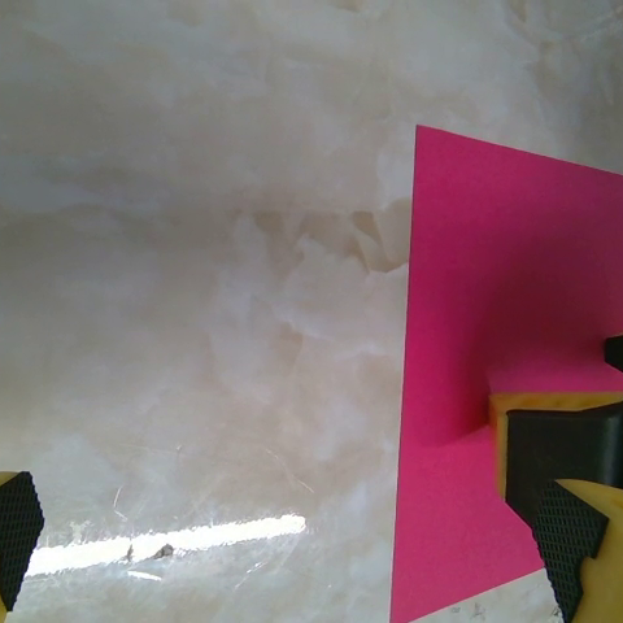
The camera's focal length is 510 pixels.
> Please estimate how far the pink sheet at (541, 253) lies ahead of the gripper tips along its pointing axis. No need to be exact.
14cm.
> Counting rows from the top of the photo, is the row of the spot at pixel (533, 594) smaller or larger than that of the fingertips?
Larger.
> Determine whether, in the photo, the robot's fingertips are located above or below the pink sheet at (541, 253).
Below.
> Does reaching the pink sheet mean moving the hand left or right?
Right.
